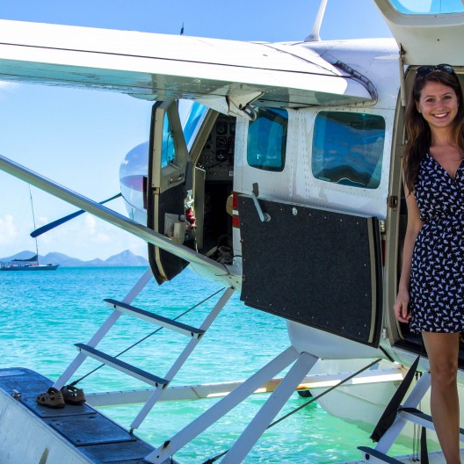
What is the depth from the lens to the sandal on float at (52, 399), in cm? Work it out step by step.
Edge pixels: (35, 398), (64, 398)
True size across the view ≈ 23.7 cm
Size in pixels = 64 - 35 = 29 px
Focal length ≈ 880 px
Distance from the camera = focal length · true size / size in pixels = 880 · 23.7 / 29 = 719.2 cm
